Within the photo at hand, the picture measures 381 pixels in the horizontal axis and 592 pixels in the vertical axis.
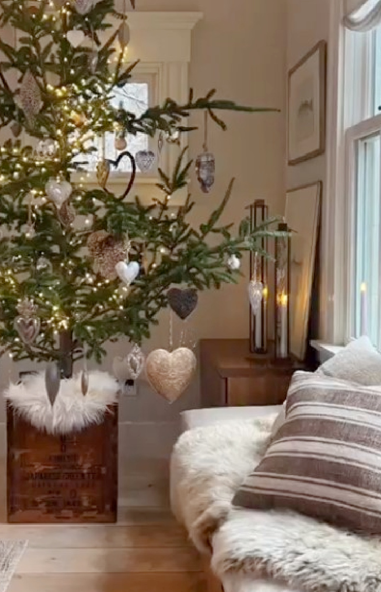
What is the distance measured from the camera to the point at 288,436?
1802mm

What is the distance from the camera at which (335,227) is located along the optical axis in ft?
9.20

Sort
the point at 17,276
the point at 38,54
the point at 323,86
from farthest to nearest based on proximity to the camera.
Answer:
the point at 17,276
the point at 323,86
the point at 38,54

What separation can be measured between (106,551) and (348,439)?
1152 millimetres

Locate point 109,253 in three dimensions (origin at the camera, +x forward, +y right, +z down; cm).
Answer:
(243, -28, -15)

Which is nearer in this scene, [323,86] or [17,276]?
[323,86]

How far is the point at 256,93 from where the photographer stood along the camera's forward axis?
3.52 metres

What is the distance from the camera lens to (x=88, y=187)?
3406 mm

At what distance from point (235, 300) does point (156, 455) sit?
87cm

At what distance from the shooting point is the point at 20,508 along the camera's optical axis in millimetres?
2668

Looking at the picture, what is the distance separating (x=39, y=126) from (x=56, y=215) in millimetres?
316

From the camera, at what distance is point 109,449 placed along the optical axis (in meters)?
2.68

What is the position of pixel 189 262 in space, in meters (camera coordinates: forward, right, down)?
(2.53, 0.00, -0.12)

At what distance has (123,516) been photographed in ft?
9.08

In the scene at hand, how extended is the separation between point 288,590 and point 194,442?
0.83 m

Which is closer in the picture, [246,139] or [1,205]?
[1,205]

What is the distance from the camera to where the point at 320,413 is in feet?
5.86

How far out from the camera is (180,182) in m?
2.60

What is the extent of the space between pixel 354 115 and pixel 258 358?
108cm

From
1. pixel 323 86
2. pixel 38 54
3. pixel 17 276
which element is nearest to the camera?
pixel 38 54

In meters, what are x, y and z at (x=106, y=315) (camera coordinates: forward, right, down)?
(2.64, -0.31, 0.07)

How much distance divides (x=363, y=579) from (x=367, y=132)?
1708mm

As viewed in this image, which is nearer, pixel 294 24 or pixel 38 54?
pixel 38 54
